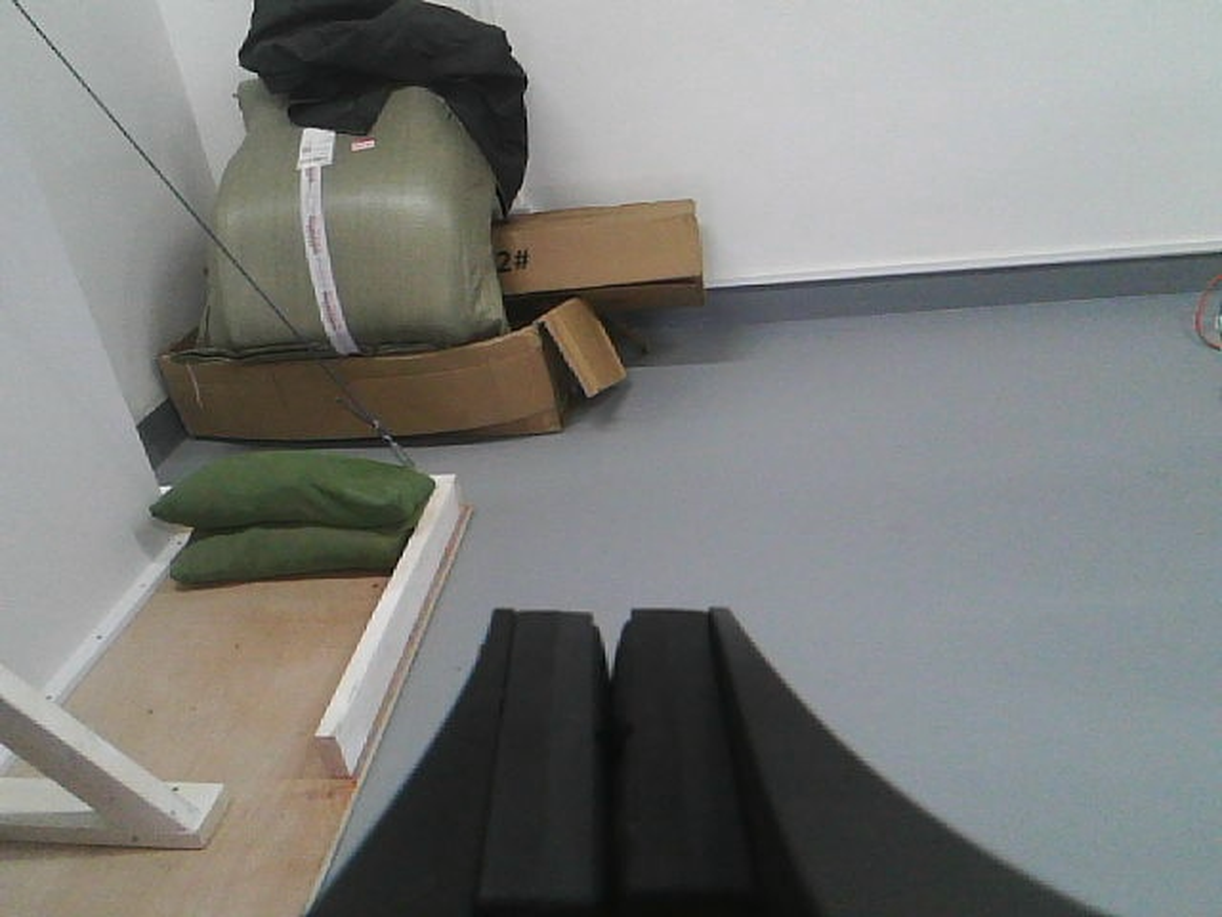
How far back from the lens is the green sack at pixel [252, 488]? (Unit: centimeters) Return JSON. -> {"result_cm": 163.3}
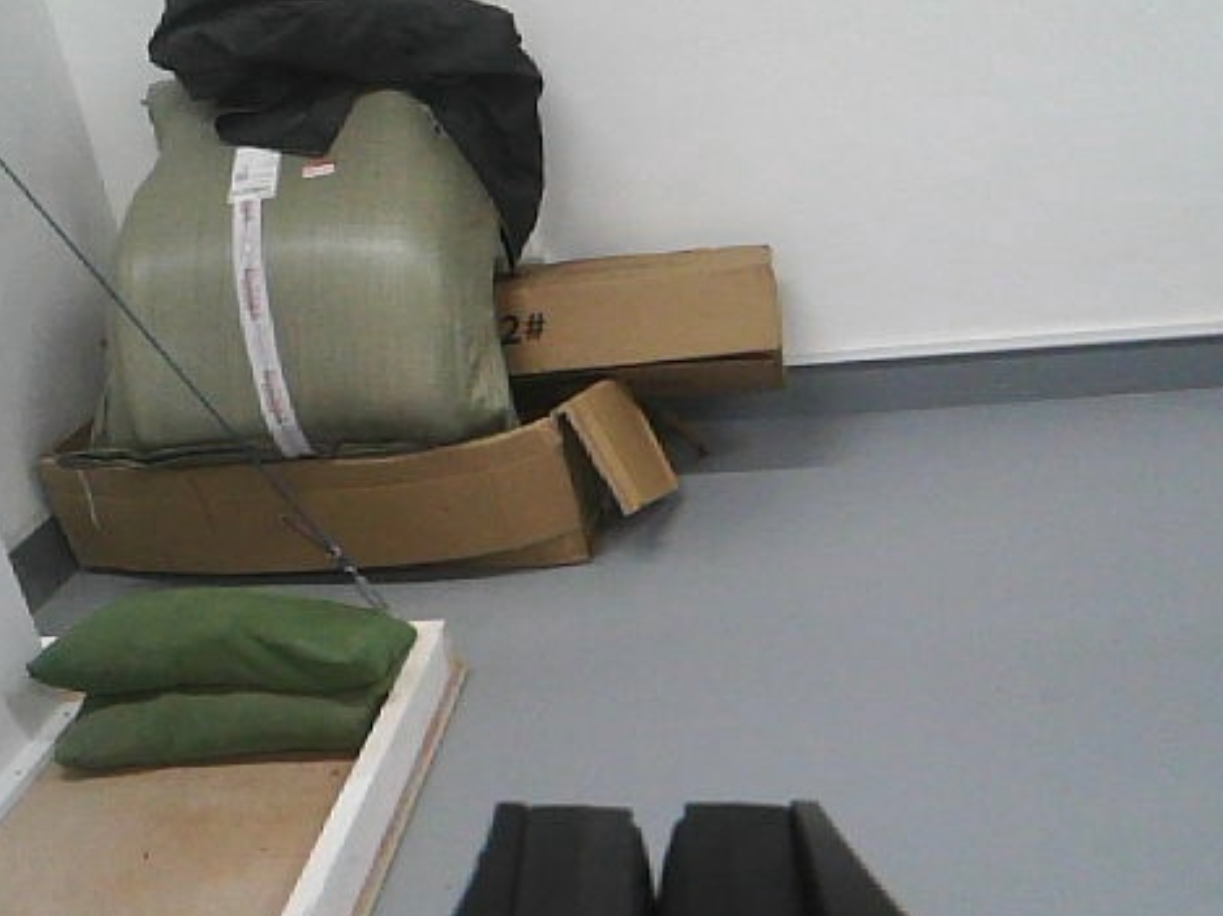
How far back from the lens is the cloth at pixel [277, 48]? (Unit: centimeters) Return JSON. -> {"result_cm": 195.7}
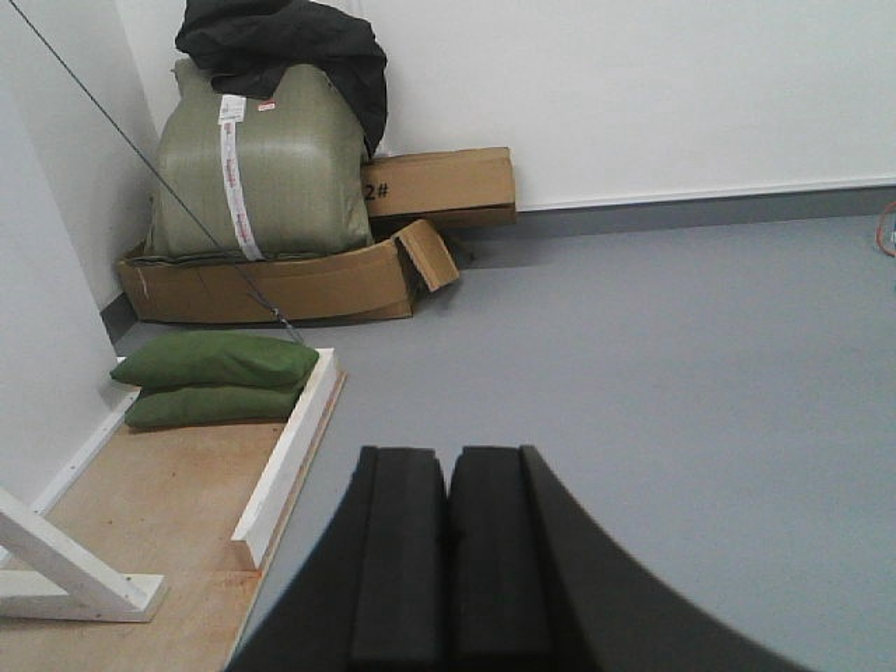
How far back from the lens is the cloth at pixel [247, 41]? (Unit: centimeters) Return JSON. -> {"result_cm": 195.7}
